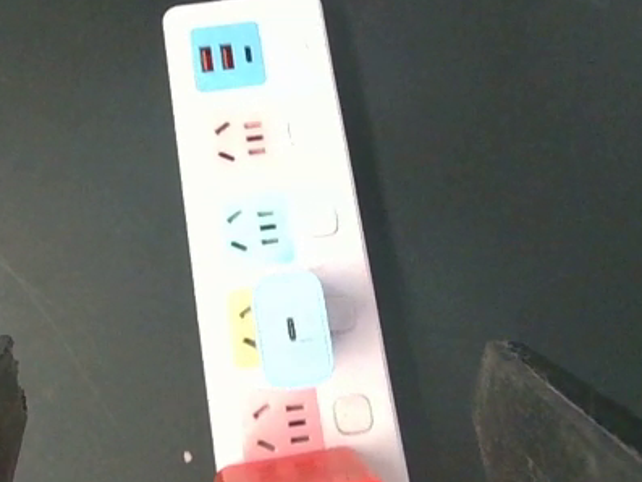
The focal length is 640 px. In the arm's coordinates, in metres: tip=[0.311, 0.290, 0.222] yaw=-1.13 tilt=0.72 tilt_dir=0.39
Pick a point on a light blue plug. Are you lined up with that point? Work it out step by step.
Light blue plug: pixel (295, 340)
Spot straight below the gripper: (231, 344)
Gap right in the picture ≈ 0.022 m
Gap up in the picture ≈ 0.003 m
Picture right, in the arm's axes = (cos(yaw), sin(yaw)) = (cos(-1.13), sin(-1.13)) = (0.427, -0.904)
Picture up, in the arm's axes = (-sin(yaw), cos(yaw)) = (0.904, 0.427)
Move = gap right × picture right + gap up × picture up = 0.022 × (0.427, -0.904) + 0.003 × (0.904, 0.427) = (0.012, -0.019) m
Goal = tip + move = (0.311, 0.290) + (0.012, -0.019) = (0.323, 0.271) m
Length of the move = √(0.012² + (-0.019)²) = 0.022 m
Lined up (within 0.02 m)? 0.022 ≥ 0.02, so no
